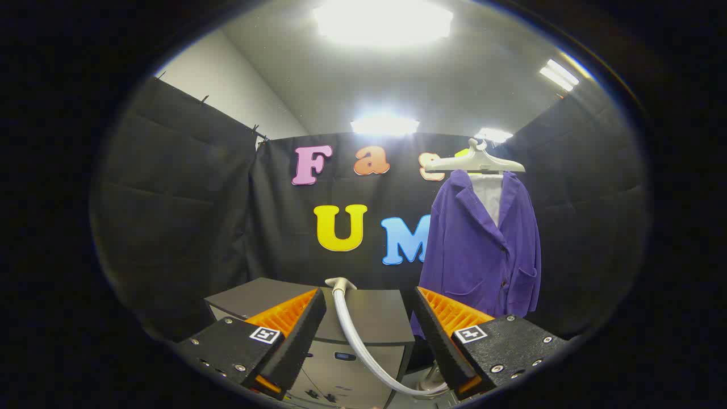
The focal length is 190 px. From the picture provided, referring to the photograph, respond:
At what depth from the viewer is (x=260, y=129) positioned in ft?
4.512

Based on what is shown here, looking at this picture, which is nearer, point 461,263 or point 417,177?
point 461,263

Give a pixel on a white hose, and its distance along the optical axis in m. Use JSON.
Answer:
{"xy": [355, 342], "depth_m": 0.241}

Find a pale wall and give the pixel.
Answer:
(227, 91)

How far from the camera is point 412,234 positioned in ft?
3.423

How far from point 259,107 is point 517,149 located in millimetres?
2211

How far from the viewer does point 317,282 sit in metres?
0.989

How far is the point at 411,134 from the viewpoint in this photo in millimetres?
1235

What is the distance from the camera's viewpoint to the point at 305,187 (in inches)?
43.46

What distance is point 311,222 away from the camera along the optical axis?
1.072 metres

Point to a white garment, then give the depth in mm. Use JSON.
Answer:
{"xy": [489, 196], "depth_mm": 488}

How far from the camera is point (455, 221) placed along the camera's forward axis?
0.484 meters

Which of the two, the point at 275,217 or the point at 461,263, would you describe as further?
the point at 275,217

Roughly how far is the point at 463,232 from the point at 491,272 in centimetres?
17.1

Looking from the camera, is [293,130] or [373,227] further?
[293,130]

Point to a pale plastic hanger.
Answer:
[477,163]

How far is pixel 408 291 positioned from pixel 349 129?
119.29 inches

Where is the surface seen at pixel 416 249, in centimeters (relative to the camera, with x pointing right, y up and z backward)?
(27.5, -24.4, -102.2)

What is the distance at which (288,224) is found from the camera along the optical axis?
1.032m

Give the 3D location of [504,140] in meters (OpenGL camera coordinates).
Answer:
(0.999, 0.601, -1.000)

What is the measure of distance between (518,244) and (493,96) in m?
2.730

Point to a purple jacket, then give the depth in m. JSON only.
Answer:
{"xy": [483, 250], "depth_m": 0.447}
